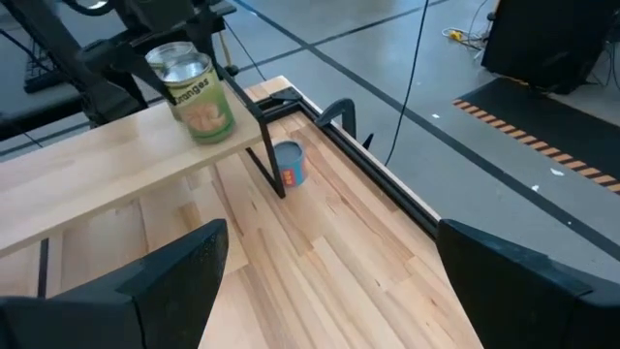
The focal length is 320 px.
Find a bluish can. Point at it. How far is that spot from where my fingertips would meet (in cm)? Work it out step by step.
Where the fingertips would meet: pixel (338, 231), depth ≈ 10.9 cm
Bluish can: pixel (289, 149), depth ≈ 56.5 cm
Ahead = object depth − fingertip depth = 56.5 − 10.9 = 45.6 cm
Right of the fingertips ≈ -4.3 cm
Down from the fingertips ≈ -6.8 cm
Straight-line distance = √(ahead² + right² + down²) = √(45.6² + (-4.3)² + (-6.8)²) = 46.3 cm
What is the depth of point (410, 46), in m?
2.80
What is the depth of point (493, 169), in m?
1.72
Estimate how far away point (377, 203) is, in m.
0.53
